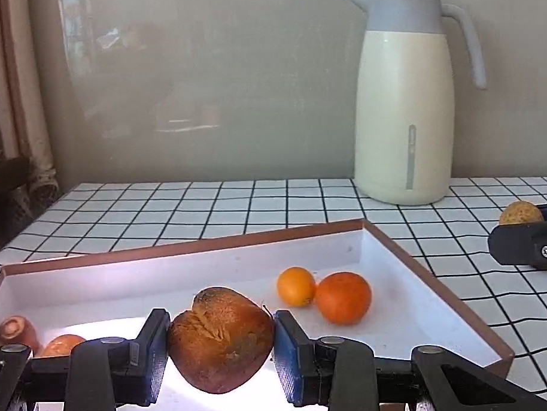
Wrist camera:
Q1. Tell me how wide the brown-orange fruit seen at (220, 341) is.
(1) 1.8 centimetres
(2) 6.0 centimetres
(3) 10.8 centimetres
(4) 3.3 centimetres
A1. 4

Q2. So how far away from us is the small speckled fruit seen at (519, 211) in this picture?
(1) 29.6 centimetres
(2) 18.5 centimetres
A2. 2

Q3. In this image, which is closer: the brown-orange fruit seen at (220, 341) or the tray seen at (97, 295)?
(1) the brown-orange fruit
(2) the tray
A3. 1

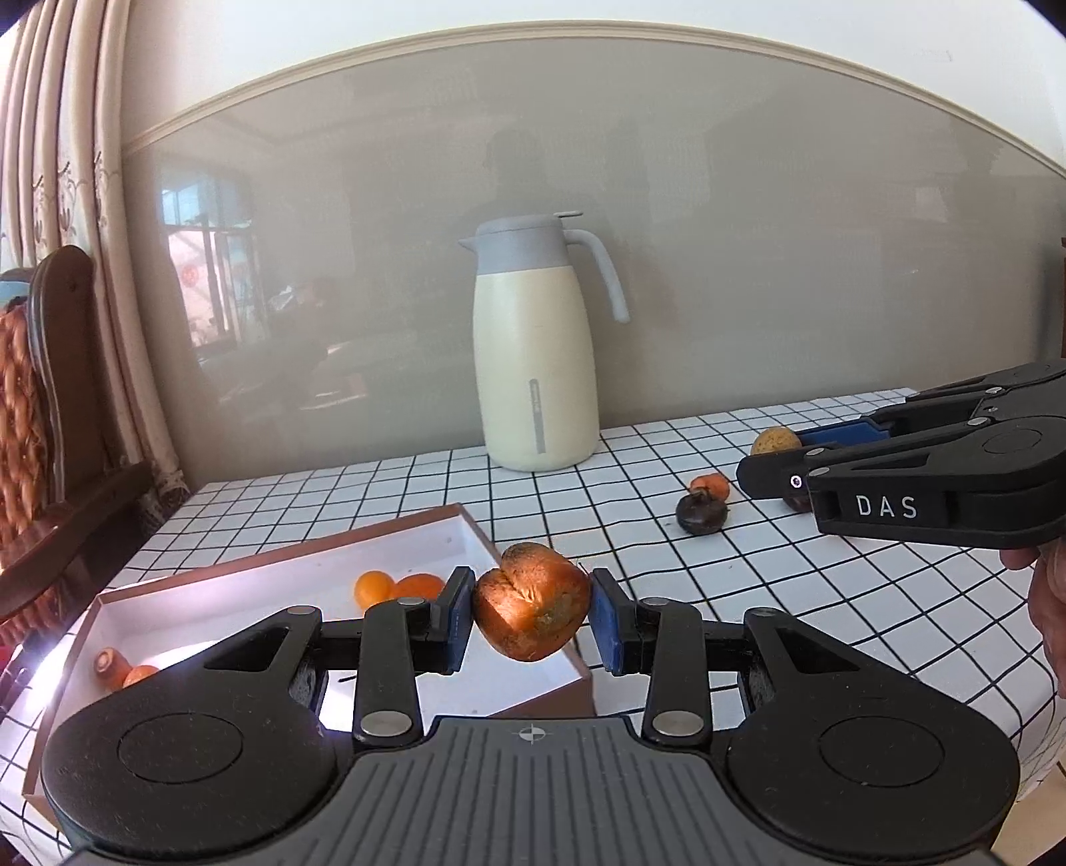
Q4. So how far away from us is the tray seen at (160, 621) in this picture?
(1) 9.5 centimetres
(2) 30.9 centimetres
(3) 17.1 centimetres
A4. 2

Q5. In this image, which is closer: the brown-orange fruit seen at (531, 603) or the small speckled fruit seen at (771, 440)?
(1) the small speckled fruit
(2) the brown-orange fruit
A5. 2

